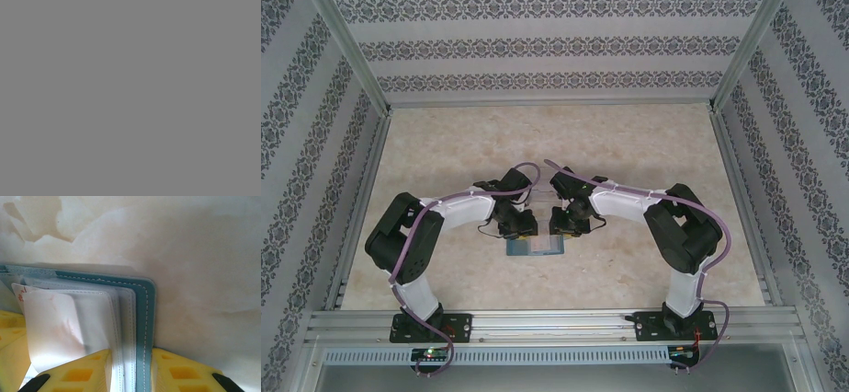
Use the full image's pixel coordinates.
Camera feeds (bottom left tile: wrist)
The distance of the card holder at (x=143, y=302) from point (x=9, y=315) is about 9.6 centimeters.
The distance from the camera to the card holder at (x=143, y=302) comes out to 7.8 centimeters.
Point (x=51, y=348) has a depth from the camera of 10.2 centimeters.
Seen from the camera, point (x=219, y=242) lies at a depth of 6.0 centimeters.
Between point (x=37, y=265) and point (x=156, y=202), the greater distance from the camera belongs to point (x=37, y=265).
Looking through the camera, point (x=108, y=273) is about 8.3 centimeters away.
